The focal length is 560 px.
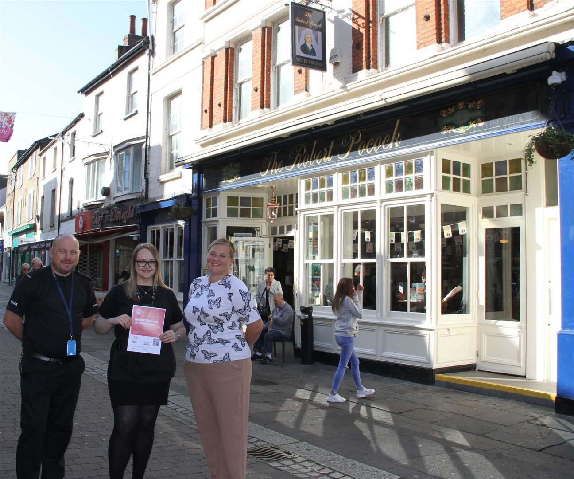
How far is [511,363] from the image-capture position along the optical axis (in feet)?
27.2

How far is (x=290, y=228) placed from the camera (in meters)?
13.2

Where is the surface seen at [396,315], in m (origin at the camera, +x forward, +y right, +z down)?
(9.11, 1.76, 1.22)

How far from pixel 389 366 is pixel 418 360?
25.7 inches

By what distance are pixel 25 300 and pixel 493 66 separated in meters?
5.99

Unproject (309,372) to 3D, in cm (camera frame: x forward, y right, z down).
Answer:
(973, 39, 229)

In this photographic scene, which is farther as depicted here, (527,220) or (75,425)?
(527,220)

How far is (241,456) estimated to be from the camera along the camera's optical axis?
3.88 m

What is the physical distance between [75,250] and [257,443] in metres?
2.70

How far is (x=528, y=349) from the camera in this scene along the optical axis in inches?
320

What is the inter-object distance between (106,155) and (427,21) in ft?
47.8

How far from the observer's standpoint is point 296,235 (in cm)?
1204

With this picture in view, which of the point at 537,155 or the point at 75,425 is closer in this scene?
the point at 75,425

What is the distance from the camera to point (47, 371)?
13.0 feet

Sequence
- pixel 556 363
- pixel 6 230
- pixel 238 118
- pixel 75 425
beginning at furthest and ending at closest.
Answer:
1. pixel 6 230
2. pixel 238 118
3. pixel 556 363
4. pixel 75 425

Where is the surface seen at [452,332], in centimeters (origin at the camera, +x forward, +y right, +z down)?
(855, 250, 140)

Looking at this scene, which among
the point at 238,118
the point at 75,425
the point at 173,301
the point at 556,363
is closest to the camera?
the point at 173,301

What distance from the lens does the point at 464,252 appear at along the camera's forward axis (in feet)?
29.0

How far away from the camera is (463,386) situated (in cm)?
803

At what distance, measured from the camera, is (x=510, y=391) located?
7.49m

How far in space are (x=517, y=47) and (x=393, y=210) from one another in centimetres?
306

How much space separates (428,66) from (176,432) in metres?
6.16

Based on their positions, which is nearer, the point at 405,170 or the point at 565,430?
the point at 565,430
